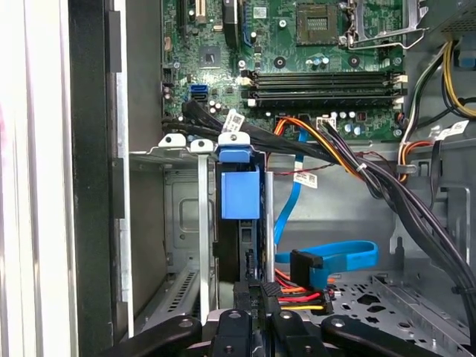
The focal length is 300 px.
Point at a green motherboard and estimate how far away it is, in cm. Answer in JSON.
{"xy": [288, 36], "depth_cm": 30.1}
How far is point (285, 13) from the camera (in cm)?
30.0
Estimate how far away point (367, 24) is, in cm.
29.7
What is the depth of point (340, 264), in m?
0.176
